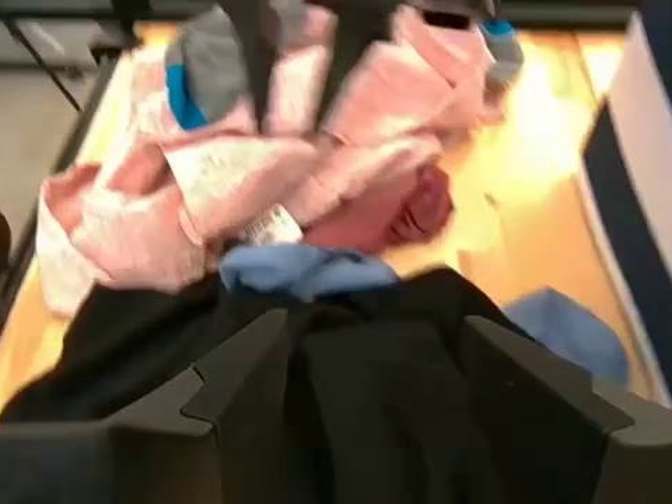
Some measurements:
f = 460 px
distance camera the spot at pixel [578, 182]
43 centimeters

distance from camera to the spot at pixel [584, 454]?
6 centimeters

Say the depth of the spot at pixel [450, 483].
21 centimeters

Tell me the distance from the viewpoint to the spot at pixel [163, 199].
34 centimeters

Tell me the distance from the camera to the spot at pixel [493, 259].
39 centimeters

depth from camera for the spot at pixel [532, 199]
42 centimeters

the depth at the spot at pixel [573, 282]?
38 centimeters

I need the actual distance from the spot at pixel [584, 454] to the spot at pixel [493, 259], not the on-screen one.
34 centimeters

